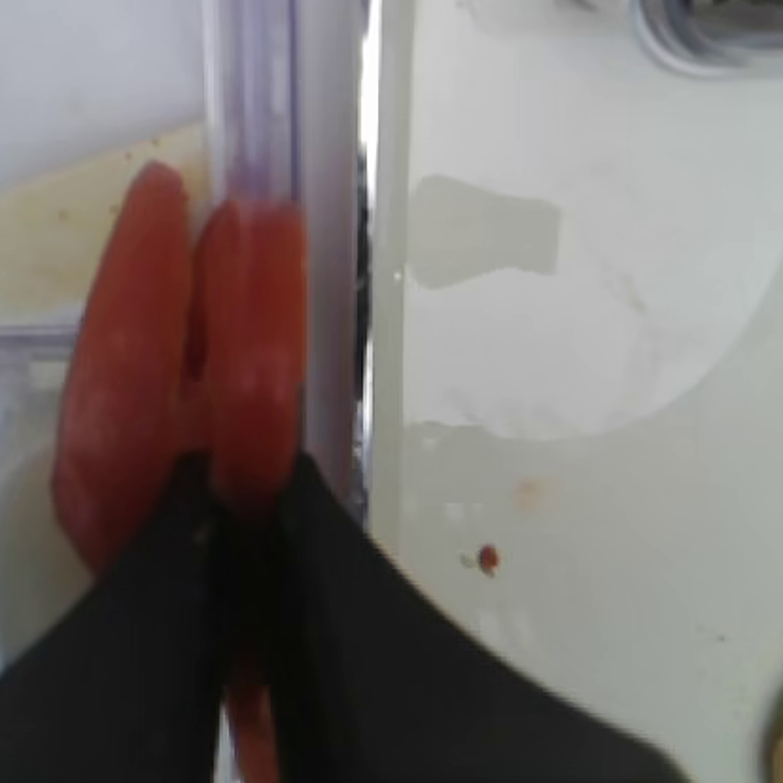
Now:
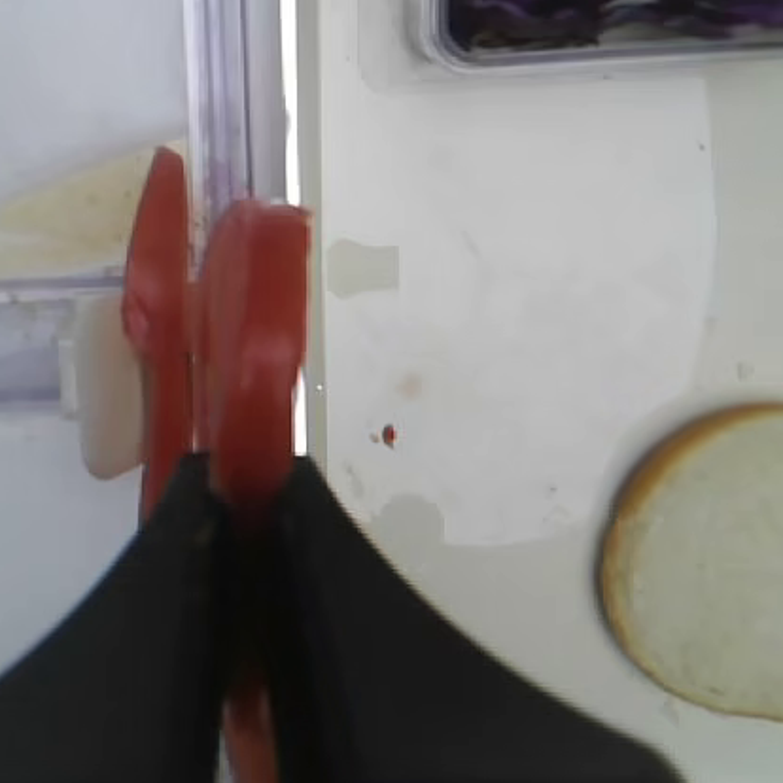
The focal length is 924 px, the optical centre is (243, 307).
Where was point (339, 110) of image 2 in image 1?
[441, 90]
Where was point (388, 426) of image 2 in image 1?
[487, 547]
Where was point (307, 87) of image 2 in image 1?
[392, 53]
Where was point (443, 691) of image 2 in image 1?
on the gripper
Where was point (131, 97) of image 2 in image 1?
[117, 64]
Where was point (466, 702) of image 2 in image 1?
on the gripper
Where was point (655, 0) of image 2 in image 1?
out of view
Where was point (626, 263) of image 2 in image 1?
out of view
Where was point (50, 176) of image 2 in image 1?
out of view
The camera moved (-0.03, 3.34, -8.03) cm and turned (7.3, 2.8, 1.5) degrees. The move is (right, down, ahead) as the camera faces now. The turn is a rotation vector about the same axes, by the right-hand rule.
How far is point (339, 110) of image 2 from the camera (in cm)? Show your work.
In image 1: (441, 90)
Lens distortion: small
Without the rotation = (441, 90) rotated by (-7.3, -2.8, -1.5) degrees = (386, 208)
Parallax in y = 208 - 110 = 98 px
Pixels from centre = 208 - 307 = -99 px
Depth = (focal length * move down - pixels from centre * move ahead) / parallax = (924 * 3.34 - (-99) * (-8.03)) / 98 = (3086.16 - 794.97) / 98 = 2291.19 / 98 = 23.4 cm
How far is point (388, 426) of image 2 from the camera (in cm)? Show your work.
In image 1: (487, 547)
Lens distortion: small
Without the rotation = (487, 547) rotated by (-7.3, -2.8, -1.5) degrees = (456, 668)
Parallax in y = 668 - 426 = 242 px
Pixels from centre = 668 - 307 = 361 px
Depth = (focal length * move down - pixels from centre * move ahead) / parallax = (924 * 3.34 - 361 * (-8.03)) / 242 = (3086.16 - (-2898.83)) / 242 = 5984.99 / 242 = 24.7 cm
